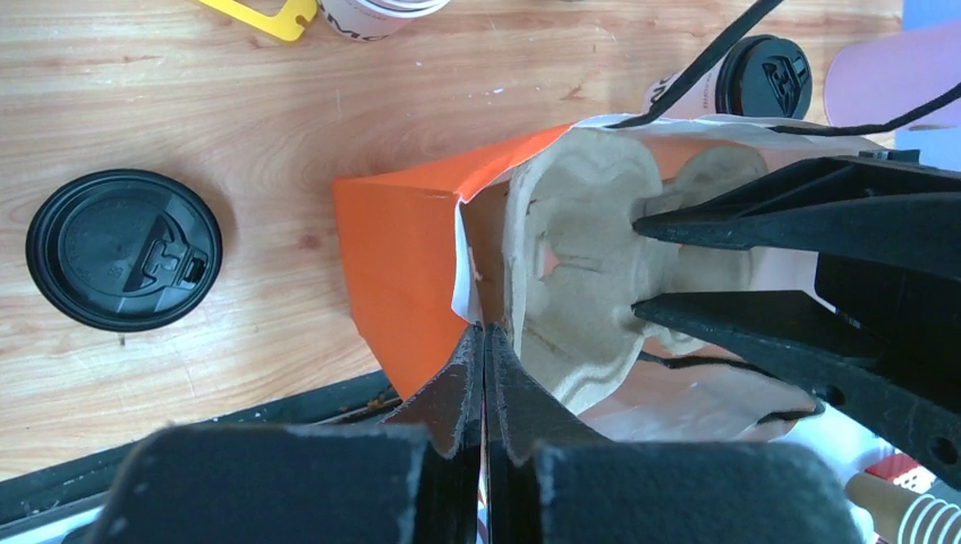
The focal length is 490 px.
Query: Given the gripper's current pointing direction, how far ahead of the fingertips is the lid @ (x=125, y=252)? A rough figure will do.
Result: Approx. 11 centimetres.
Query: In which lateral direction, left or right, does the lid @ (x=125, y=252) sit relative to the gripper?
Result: Left.
